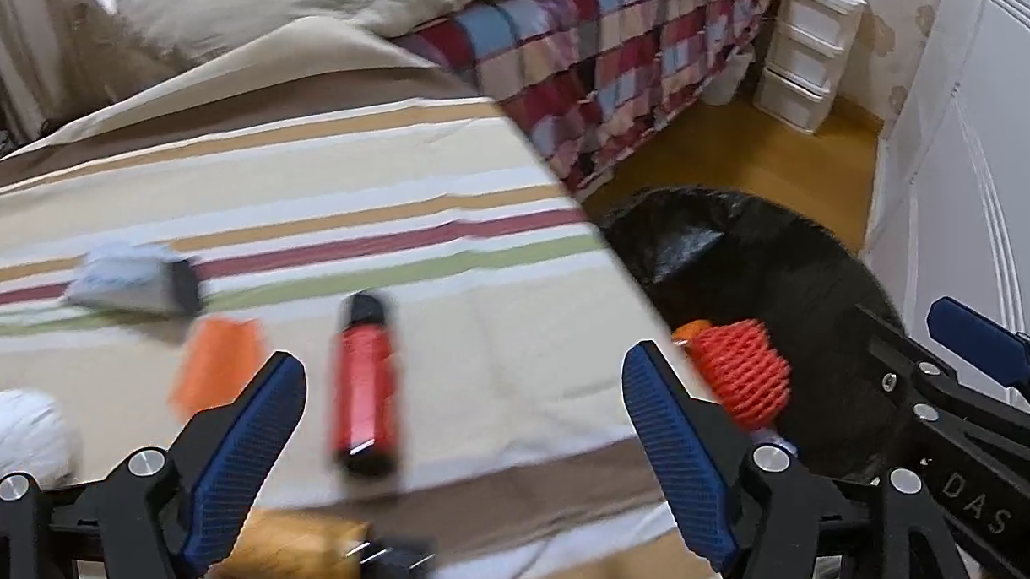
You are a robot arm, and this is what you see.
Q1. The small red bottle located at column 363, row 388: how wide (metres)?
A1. 0.021 metres

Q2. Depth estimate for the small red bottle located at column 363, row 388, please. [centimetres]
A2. 16.3 centimetres

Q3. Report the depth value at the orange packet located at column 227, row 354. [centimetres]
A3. 17.7 centimetres

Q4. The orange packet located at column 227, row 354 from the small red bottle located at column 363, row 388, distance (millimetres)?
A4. 57 millimetres

